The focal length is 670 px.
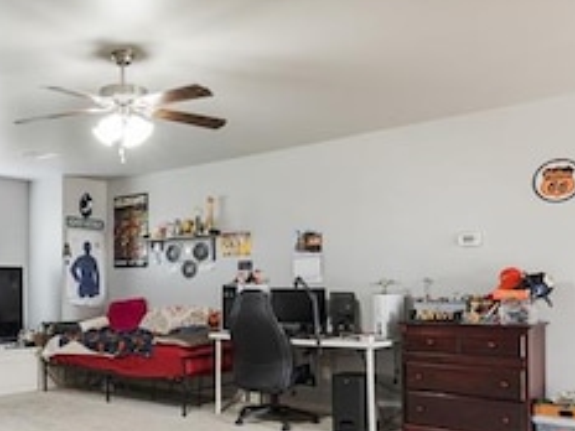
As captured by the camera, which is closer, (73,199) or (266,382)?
(266,382)

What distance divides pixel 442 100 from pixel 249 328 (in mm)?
2068

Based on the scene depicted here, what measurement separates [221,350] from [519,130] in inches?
116

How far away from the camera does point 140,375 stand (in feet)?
19.3

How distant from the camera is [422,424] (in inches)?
193

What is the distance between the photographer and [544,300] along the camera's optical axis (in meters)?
5.07

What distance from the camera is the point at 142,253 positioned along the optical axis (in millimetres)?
7246

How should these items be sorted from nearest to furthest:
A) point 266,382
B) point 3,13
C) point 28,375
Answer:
point 3,13
point 266,382
point 28,375

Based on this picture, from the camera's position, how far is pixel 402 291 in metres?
5.63

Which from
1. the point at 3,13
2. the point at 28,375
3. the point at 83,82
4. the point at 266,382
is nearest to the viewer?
the point at 3,13

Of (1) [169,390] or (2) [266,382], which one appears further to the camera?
(1) [169,390]

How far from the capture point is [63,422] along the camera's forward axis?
4984 mm

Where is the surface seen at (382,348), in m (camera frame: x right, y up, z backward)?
(0.66, -1.01, -5.20)

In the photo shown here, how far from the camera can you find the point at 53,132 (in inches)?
204

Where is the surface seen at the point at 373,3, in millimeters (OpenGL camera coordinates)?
(332, 925, -3318)

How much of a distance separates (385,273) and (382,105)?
1.40 meters

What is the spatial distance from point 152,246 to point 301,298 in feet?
7.03

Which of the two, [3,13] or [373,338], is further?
[373,338]

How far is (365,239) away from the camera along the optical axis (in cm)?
585

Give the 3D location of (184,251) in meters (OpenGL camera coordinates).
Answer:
(-1.10, -0.39, -6.91)

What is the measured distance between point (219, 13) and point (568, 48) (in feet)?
6.54

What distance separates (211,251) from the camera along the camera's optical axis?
669 cm

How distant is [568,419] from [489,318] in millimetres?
762
